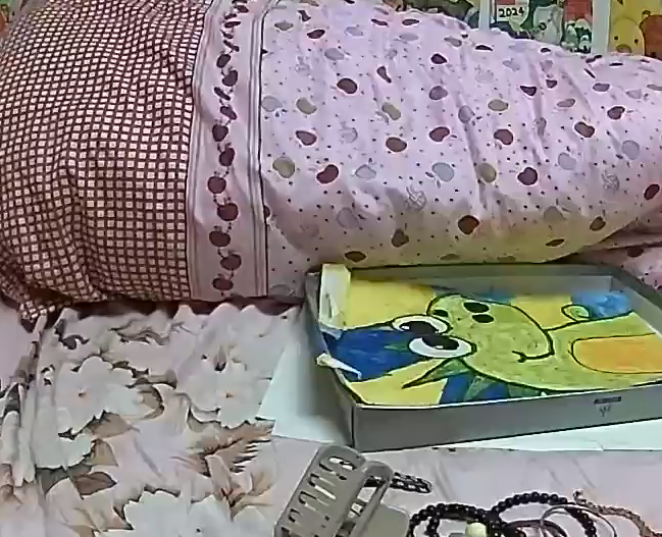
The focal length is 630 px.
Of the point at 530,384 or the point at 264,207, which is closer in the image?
the point at 530,384

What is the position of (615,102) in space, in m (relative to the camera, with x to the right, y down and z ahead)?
(0.282, -0.182, 0.579)

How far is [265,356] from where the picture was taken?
523 mm

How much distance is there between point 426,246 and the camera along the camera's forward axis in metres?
0.587

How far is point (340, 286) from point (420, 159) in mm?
140

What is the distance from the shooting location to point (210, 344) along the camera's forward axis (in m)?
0.521

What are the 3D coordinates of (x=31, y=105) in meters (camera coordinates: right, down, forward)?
(-0.300, -0.179, 0.573)

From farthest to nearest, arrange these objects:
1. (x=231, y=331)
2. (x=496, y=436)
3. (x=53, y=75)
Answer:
(x=53, y=75)
(x=231, y=331)
(x=496, y=436)

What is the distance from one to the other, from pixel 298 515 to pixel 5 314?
0.444 metres

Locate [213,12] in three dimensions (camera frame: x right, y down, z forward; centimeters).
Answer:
(-13.0, -29.3, 65.7)

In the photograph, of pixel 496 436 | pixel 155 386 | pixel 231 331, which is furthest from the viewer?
pixel 231 331

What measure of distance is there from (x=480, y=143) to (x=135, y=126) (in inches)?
12.67

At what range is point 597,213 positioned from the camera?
57.2 cm

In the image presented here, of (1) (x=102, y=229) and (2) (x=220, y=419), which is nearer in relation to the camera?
(2) (x=220, y=419)

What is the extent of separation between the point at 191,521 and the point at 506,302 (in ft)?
1.358

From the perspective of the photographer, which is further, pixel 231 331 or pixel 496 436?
pixel 231 331

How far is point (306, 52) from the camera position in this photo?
24.97 inches

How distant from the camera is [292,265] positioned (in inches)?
23.01

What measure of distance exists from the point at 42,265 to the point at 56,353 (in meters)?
0.107

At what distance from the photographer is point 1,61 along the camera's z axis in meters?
0.615

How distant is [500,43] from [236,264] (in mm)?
404

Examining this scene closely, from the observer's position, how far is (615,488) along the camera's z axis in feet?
1.134

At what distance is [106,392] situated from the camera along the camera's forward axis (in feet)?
1.465
